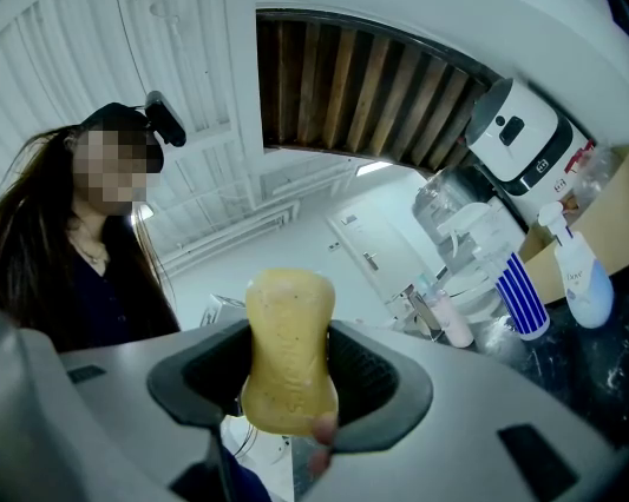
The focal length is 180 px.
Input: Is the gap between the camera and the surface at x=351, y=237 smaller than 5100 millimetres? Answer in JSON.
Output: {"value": true}
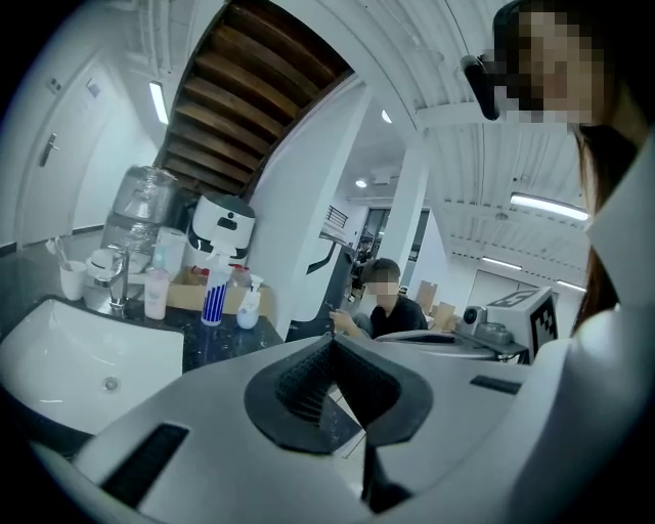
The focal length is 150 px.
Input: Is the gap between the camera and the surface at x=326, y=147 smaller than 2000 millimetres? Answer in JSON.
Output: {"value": true}
